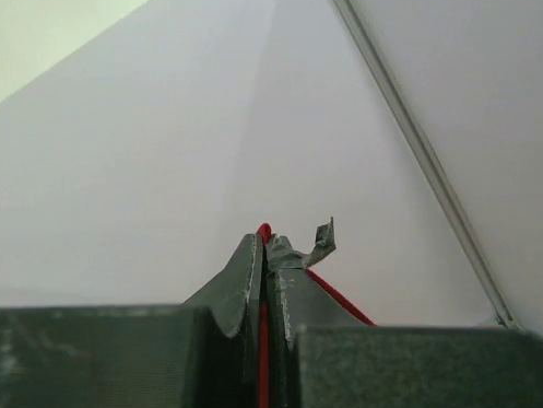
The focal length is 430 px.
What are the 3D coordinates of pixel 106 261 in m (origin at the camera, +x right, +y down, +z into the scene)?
(-0.336, 0.118, 0.873)

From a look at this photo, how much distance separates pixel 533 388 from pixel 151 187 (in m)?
0.845

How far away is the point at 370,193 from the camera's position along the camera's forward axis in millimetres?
871

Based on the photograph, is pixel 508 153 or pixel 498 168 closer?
pixel 508 153

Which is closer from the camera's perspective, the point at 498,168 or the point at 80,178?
the point at 498,168

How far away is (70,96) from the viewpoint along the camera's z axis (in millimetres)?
776

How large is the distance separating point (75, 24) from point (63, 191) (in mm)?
655

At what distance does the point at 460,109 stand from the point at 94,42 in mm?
629

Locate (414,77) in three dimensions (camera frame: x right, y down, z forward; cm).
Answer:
(24.3, -21.5, 71.8)

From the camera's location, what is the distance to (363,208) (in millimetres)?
879

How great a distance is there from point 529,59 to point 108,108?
0.671 m

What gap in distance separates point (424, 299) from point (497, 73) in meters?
0.582

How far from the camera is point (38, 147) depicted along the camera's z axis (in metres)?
0.798

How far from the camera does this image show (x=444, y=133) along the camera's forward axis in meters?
0.738

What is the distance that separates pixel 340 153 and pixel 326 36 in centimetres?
22.2

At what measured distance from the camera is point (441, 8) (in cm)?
53.1

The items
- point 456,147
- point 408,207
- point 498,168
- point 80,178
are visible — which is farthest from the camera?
point 408,207

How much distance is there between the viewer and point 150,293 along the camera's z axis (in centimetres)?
89.8

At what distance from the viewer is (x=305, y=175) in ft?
2.792

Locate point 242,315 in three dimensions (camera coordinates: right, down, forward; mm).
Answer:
(-5, 21, 80)

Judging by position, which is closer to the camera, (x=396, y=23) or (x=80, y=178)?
(x=396, y=23)

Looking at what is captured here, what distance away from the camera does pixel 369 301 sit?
3.076ft

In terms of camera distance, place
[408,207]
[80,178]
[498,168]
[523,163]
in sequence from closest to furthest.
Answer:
[523,163] < [498,168] < [80,178] < [408,207]
